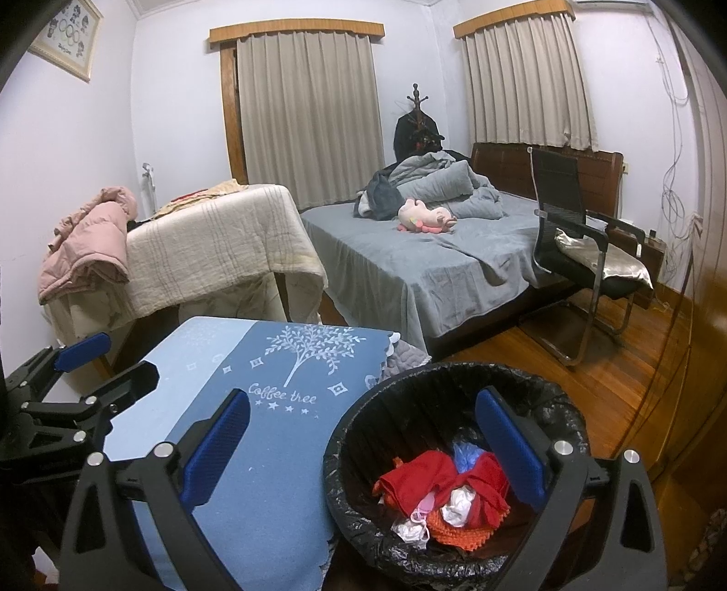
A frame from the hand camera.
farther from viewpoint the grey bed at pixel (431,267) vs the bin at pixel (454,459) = grey bed
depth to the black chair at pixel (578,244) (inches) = 40.8
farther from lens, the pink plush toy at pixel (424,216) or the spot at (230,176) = spot at (230,176)
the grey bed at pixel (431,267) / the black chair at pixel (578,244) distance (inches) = 30.9
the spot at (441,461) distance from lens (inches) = 14.4
